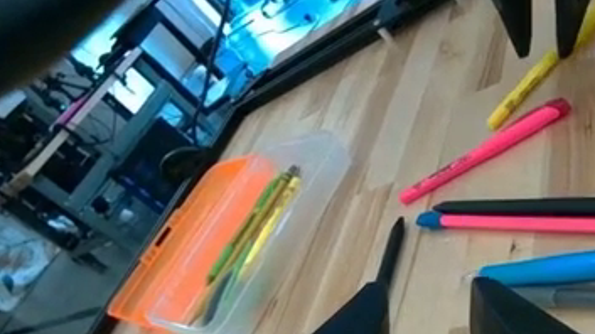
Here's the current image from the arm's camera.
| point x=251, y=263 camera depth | 45.3 centimeters |
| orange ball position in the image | Not found |
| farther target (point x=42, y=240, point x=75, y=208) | Point x=42, y=240 |
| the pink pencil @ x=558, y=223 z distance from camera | 27.8 centimeters |
